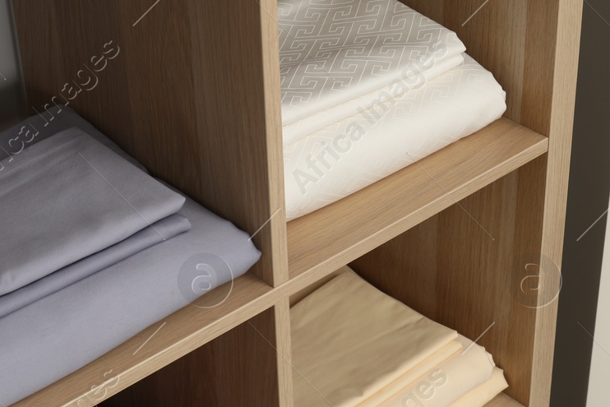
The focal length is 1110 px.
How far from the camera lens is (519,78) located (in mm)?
1210

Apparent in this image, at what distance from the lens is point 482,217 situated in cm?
133

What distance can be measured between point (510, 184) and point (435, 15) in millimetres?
216

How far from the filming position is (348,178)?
1086 mm

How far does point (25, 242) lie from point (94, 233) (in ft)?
0.18

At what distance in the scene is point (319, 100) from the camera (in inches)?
42.4

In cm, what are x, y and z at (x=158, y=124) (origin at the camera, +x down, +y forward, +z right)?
(-7, 104, -14)

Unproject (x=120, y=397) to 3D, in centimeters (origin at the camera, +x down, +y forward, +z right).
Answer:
(22, 129, -21)

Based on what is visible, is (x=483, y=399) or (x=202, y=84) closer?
(x=202, y=84)

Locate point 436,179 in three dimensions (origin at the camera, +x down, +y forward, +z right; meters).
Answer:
(-0.02, 1.14, 0.14)

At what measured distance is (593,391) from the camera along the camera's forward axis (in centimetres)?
149

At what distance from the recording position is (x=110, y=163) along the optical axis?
3.32 feet

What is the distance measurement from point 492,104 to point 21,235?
528 mm

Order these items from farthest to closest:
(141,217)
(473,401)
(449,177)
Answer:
(473,401)
(449,177)
(141,217)

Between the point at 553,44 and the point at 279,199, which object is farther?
the point at 553,44

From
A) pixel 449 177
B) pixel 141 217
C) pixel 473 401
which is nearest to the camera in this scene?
pixel 141 217

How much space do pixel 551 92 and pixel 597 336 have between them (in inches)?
16.4

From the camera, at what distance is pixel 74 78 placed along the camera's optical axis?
44.7 inches

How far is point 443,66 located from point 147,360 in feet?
1.53

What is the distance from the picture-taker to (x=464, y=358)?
137cm

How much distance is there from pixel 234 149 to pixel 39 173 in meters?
0.18

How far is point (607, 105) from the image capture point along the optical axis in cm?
135

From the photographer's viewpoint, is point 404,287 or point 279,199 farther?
point 404,287
